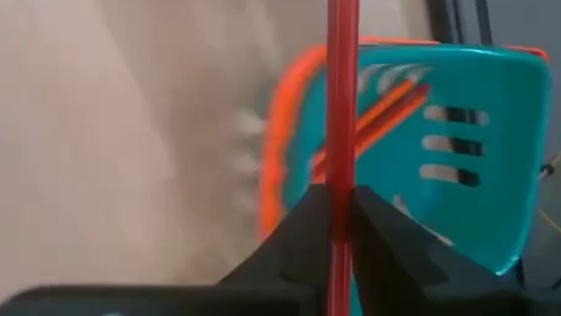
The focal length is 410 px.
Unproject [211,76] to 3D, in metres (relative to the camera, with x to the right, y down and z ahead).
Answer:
(-0.042, -0.051, 0.255)

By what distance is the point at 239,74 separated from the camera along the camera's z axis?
264 millimetres

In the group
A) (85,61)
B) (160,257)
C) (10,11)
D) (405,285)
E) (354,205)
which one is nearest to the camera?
(405,285)

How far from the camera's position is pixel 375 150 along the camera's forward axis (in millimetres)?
338

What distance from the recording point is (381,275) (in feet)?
0.25

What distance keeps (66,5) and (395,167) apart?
0.881 feet

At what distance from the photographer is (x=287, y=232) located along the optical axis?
0.08 metres

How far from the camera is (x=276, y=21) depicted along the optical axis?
0.27 meters

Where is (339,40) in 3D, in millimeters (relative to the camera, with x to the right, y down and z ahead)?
(13, -26, 88)

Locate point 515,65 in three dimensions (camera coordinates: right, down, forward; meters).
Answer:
(0.164, -0.065, 0.275)

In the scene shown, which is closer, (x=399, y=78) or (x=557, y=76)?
(x=399, y=78)

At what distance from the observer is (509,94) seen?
11.92 inches

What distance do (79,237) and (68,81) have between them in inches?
3.42

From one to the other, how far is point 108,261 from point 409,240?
0.22m

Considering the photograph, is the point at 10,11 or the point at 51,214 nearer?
the point at 10,11

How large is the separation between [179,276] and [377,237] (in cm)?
21.9

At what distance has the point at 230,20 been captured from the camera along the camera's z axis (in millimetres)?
254

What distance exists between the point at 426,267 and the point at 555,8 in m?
2.59

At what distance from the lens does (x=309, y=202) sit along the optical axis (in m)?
0.10

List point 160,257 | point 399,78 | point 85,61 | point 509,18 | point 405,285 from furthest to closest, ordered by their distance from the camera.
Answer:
point 509,18 > point 399,78 > point 160,257 > point 85,61 > point 405,285

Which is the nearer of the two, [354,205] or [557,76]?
[354,205]

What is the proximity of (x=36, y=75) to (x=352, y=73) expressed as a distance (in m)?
0.18

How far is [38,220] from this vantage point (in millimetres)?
223
